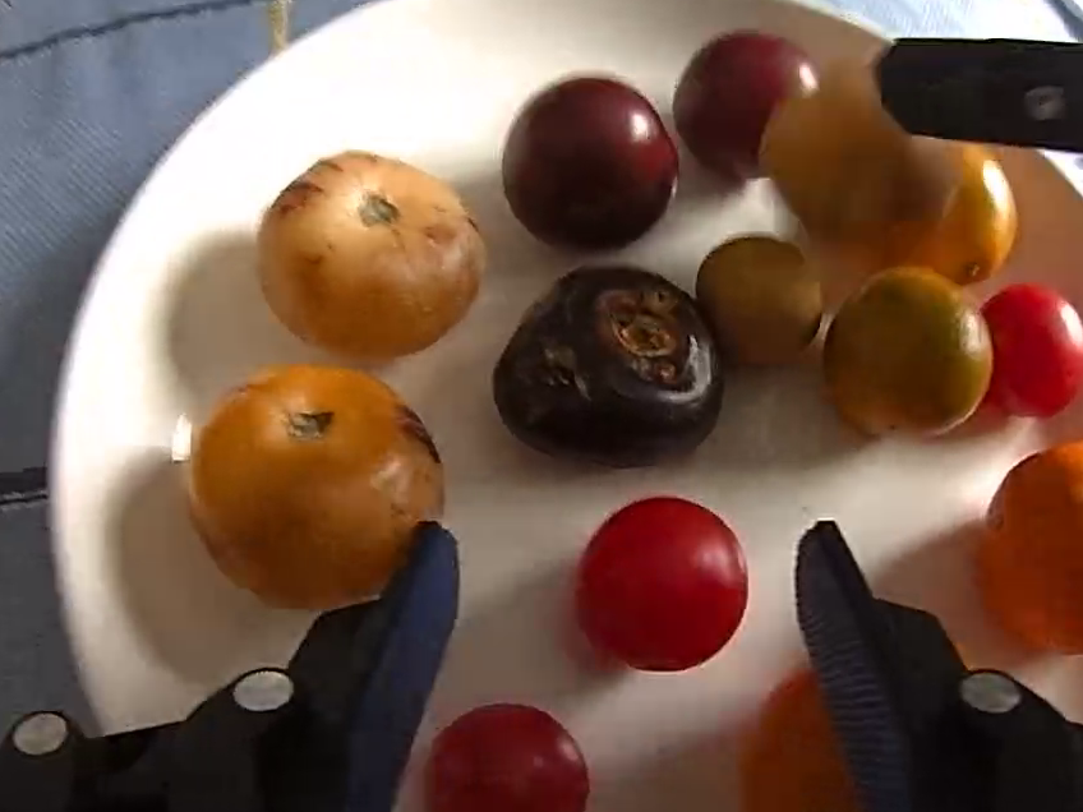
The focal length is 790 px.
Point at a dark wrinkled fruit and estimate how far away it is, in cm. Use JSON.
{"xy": [611, 373], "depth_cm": 14.5}
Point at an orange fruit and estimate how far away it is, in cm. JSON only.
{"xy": [1072, 540], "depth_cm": 13.2}
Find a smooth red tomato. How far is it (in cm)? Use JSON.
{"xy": [505, 781], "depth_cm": 10.5}
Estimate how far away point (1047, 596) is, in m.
0.135
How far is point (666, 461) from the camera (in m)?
0.164
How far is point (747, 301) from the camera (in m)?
0.161
